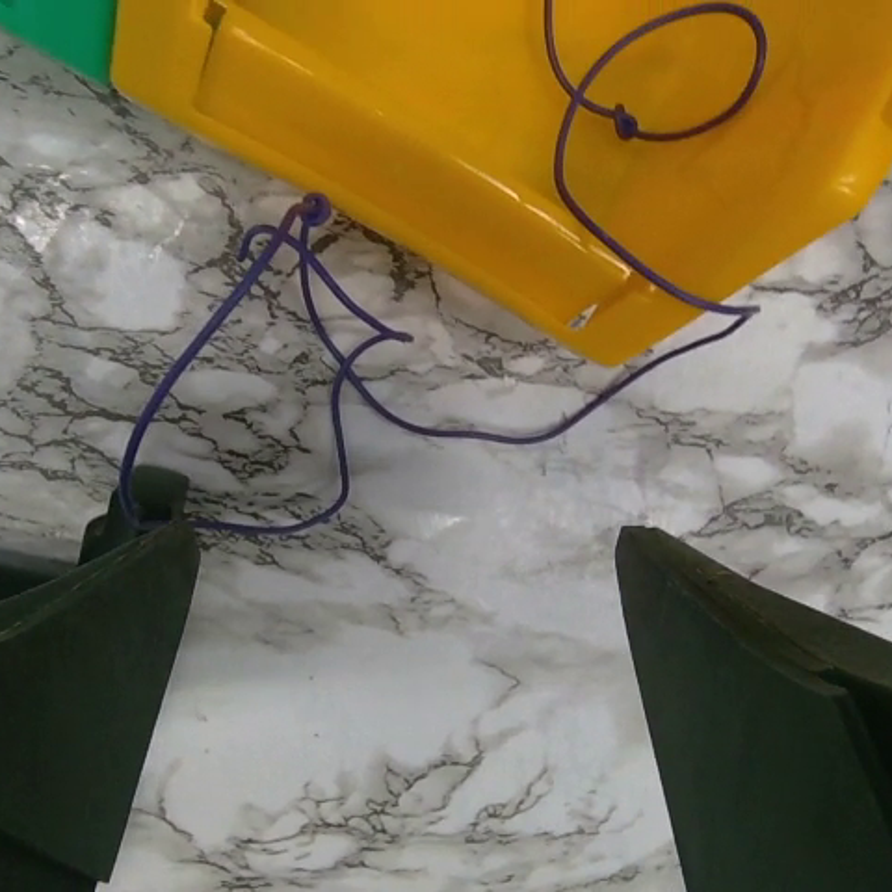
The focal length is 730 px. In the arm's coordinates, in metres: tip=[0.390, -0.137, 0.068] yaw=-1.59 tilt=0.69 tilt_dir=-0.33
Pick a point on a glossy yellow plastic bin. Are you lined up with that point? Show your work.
Glossy yellow plastic bin: at (419, 93)
Where the gripper would land if it went straight down: (373, 485)
Error right in the image ≈ 0.012 m
Error up in the image ≈ 0.097 m
Image right, in the arm's axes = (cos(yaw), sin(yaw)) = (cos(-1.59), sin(-1.59)) = (-0.019, -1.000)
Image up, in the arm's axes = (-sin(yaw), cos(yaw)) = (1.000, -0.019)
Move = error right × image right + error up × image up = 0.012 × (-0.019, -1.000) + 0.097 × (1.000, -0.019) = (0.097, -0.014) m
Goal = tip + move = (0.390, -0.137) + (0.097, -0.014) = (0.487, -0.151) m
Length of the move = √(0.097² + (-0.014)²) = 0.098 m
Lined up (within 0.02 m)? 0.098 ≥ 0.02, so no
